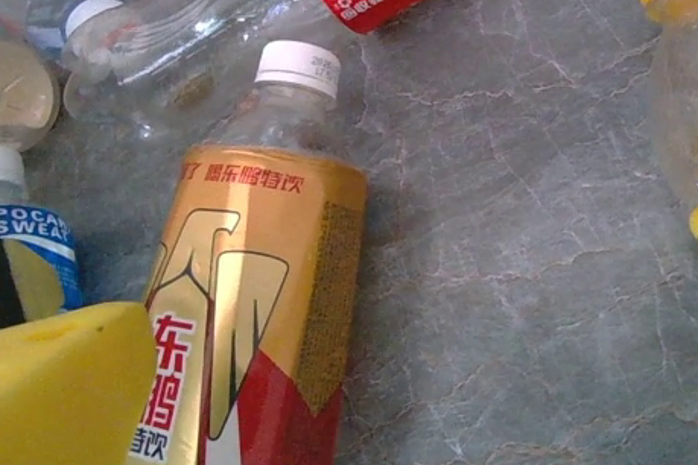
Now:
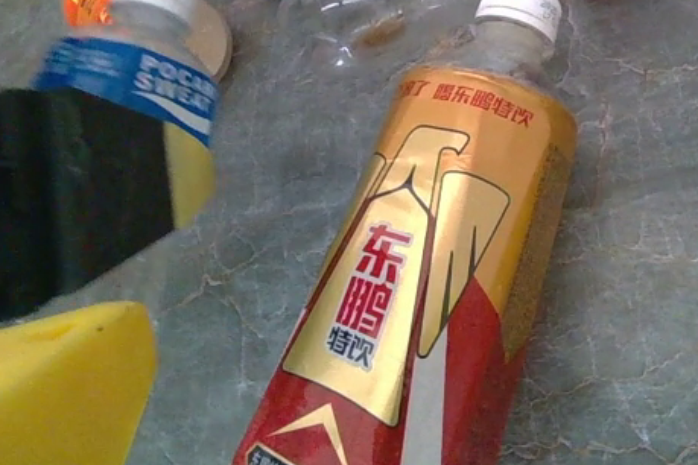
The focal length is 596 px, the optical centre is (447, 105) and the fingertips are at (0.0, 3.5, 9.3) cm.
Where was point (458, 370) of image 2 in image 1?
[254, 442]
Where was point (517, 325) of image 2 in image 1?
[322, 378]
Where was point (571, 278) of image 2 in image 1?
[384, 313]
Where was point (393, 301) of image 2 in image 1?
[181, 390]
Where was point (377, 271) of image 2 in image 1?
[166, 362]
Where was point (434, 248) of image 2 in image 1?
[215, 330]
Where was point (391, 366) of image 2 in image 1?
[185, 455]
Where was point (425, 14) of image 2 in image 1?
[232, 67]
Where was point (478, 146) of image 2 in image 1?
[249, 222]
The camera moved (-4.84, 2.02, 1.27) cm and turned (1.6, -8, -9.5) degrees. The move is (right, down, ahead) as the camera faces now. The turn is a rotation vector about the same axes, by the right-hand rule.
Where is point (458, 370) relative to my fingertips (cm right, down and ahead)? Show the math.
Same point in image 1: (254, 442)
Lens distortion: small
With the camera's turn undone = (254, 442) rotated by (-1.6, 8, 9.5) degrees = (288, 421)
Disparity in x = 288 - 458 = -170 px
Pixels from centre = 288 - 447 = -159 px
Depth = (focal length · move right - pixels from centre · move ahead) / disparity = (596 · (-4.84) - (-159) · 1.27) / (-170) = (-2884.64 - (-201.93)) / (-170) = -2682.71 / (-170) = 15.8 cm
Right of the camera = (x - centre x) · depth / focal length = (458 - 447) · 15.8 / 596 = 0.3 cm
Down from the camera = (y - centre y) · depth / focal length = (370 - 105) · 15.8 / 596 = 7.0 cm
Offset = (right, down, depth) - fingertips = (0.3, 7.0, 15.8) - (0.0, 3.5, 9.3) = (0.3, 3.5, 6.5) cm
Would closing now pinch that exact spot? no
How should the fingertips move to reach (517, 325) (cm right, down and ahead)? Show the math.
Same point in image 1: (322, 378)
Lens distortion: small
With the camera's turn undone = (322, 378) rotated by (-1.6, 8, 9.5) degrees = (362, 374)
Disparity in x = 362 - 517 = -155 px
Pixels from centre = 362 - 447 = -85 px
Depth = (focal length · move right - pixels from centre · move ahead) / disparity = (596 · (-4.84) - (-85) · 1.27) / (-155) = (-2884.64 - (-107.95)) / (-155) = -2776.69 / (-155) = 17.9 cm
Right of the camera = (x - centre x) · depth / focal length = (517 - 447) · 17.9 / 596 = 2.1 cm
Down from the camera = (y - centre y) · depth / focal length = (325 - 105) · 17.9 / 596 = 6.6 cm
Offset = (right, down, depth) - fingertips = (2.1, 6.6, 17.9) - (0.0, 3.5, 9.3) = (2.1, 3.1, 8.6) cm
Would closing now pinch that exact spot? no
